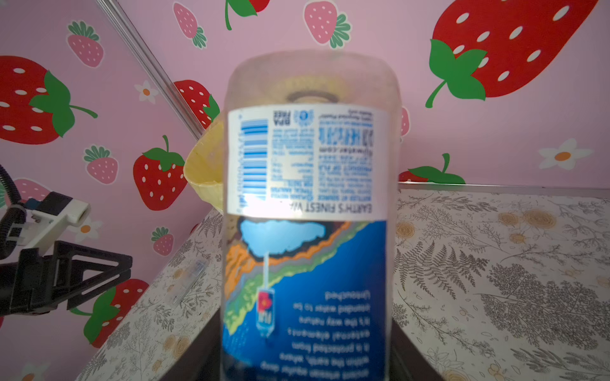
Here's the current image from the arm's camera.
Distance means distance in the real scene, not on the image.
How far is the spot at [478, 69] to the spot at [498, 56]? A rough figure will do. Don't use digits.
one inch
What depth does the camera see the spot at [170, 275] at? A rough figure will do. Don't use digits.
twenty-four inches
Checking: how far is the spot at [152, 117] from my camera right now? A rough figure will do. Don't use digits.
twenty-six inches
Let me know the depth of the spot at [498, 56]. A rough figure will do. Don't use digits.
thirteen inches
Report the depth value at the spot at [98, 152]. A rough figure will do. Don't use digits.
twenty-two inches
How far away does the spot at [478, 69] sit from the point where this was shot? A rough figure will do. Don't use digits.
fourteen inches
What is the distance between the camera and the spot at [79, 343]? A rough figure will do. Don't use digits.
twenty-two inches
